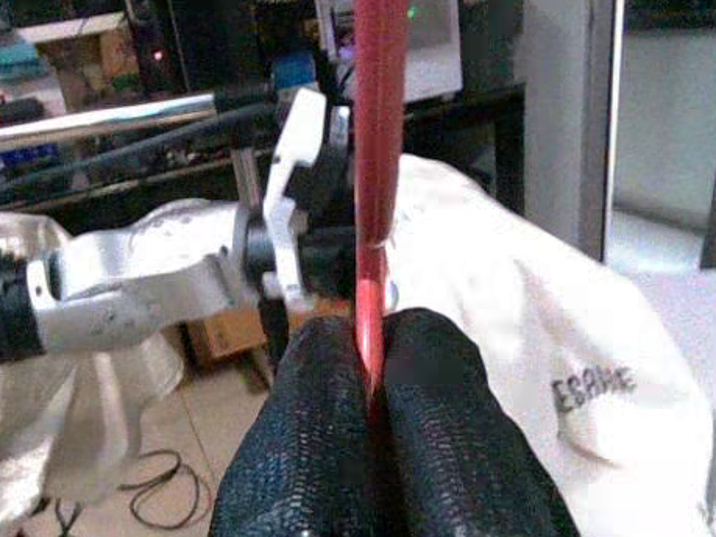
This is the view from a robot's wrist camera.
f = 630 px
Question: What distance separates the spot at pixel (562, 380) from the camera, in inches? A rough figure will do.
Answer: 15 inches.

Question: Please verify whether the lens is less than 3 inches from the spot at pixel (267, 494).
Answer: Yes.

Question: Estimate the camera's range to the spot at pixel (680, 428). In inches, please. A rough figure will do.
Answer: Depth: 14 inches.

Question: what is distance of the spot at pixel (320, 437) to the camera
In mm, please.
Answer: Around 63 millimetres.

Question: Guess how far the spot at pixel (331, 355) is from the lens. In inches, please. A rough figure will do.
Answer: It's about 3 inches away.

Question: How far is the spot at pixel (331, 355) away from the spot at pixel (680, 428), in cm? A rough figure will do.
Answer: I get 33 centimetres.

